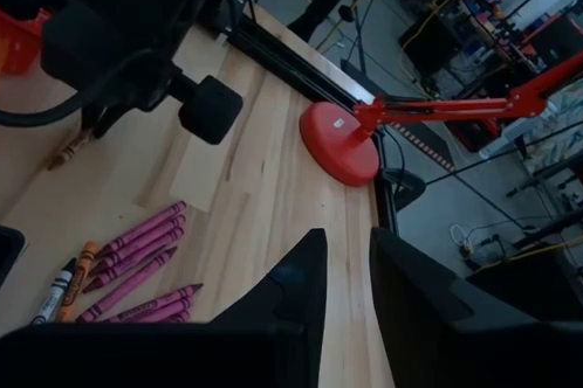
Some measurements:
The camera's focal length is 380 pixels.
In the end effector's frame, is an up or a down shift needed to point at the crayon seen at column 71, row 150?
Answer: You'd move down.
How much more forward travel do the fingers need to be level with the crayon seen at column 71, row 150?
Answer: Still 0.198 meters.
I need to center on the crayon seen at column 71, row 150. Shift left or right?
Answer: That's left.
